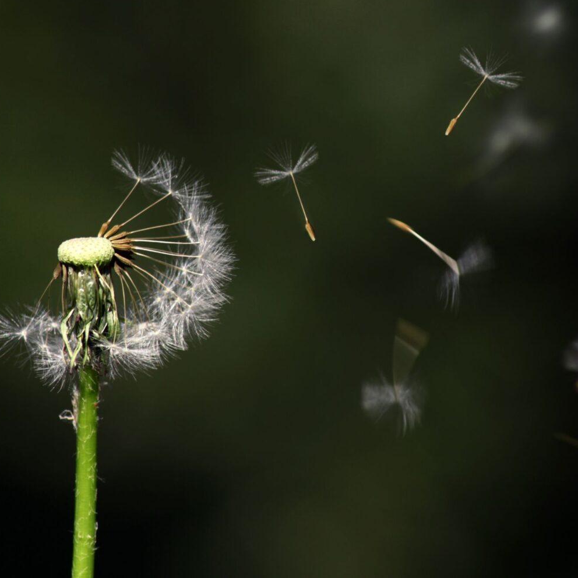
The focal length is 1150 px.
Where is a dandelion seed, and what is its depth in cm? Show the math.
Location: (399, 381)
Edge pixels: (399, 431), (412, 324)
Size in pixels = √((412 - 399)² + (431 - 324)²) = 108 px
Real size ≈ 1.5 cm
Distance from the camera = focal length × real size / size in pixels = 1150 × 1.5 / 108 = 16.0 cm
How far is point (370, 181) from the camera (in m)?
0.165
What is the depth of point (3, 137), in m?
0.162
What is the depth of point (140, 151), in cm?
16.1
